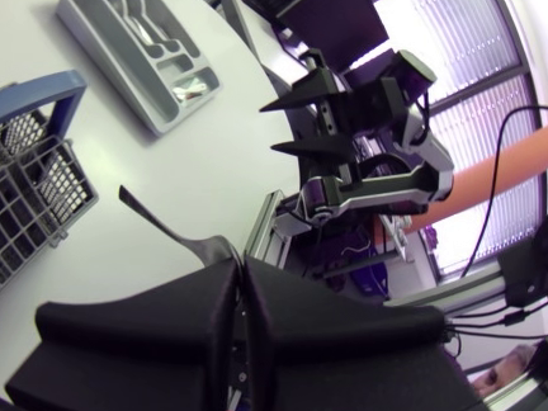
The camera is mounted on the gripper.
Judging by eye, the spot at pixel <216, 19> is 837 millimetres from the camera.
The spot at pixel <232, 145> lies at roughly 641 millimetres from the camera.
Along the camera's viewing axis, the spot at pixel <236, 84> is 765 millimetres out.
The depth of the spot at pixel <184, 78> exceeds that of the spot at pixel <421, 90> by 216 millimetres.
